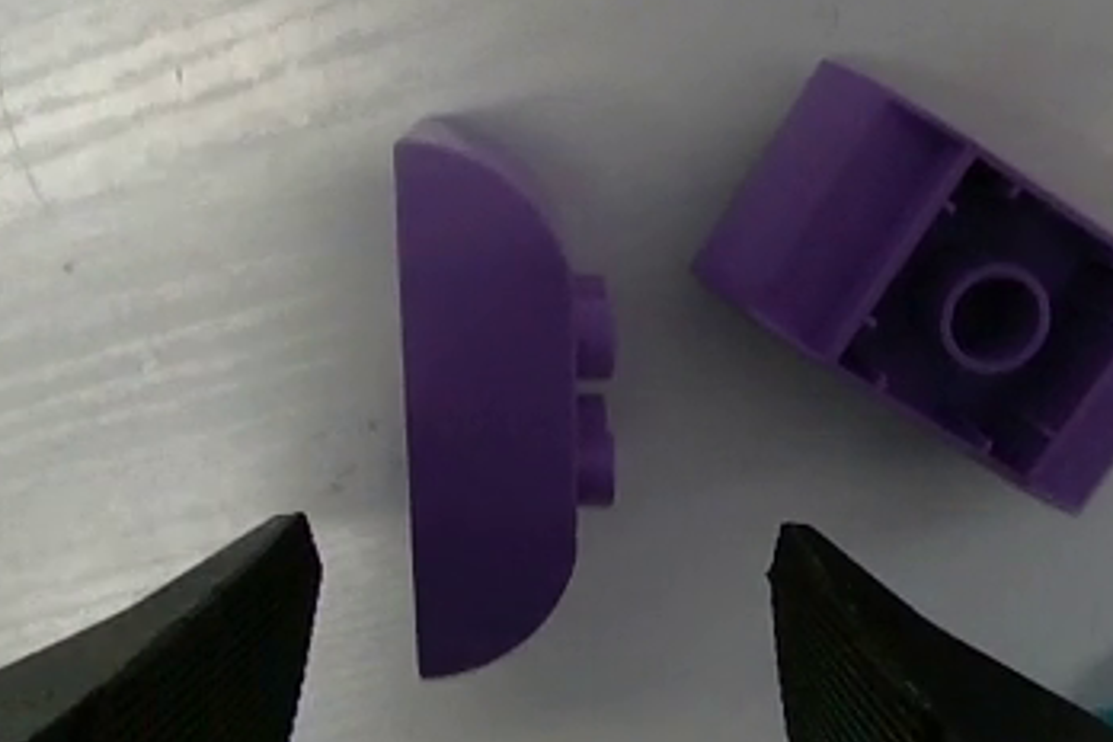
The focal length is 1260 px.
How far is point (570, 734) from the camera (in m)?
0.183
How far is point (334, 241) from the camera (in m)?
0.160
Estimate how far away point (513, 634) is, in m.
0.141
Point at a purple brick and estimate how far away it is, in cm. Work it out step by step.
Location: (922, 270)
Endpoints: (886, 396), (1029, 180)
Size in pixels = √((1029 − 886)² + (396 − 180)²) = 259 px
Actual size ≈ 2.9 cm
Distance from the camera = focal length × actual size / size in pixels = 1260 × 2.9 / 259 = 14.1 cm
